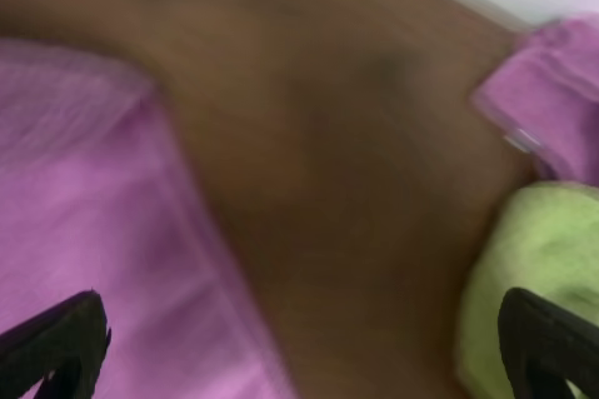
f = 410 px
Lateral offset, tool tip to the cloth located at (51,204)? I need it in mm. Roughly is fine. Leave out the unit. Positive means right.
-92
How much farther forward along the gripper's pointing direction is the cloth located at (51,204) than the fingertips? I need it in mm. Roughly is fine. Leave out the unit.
60
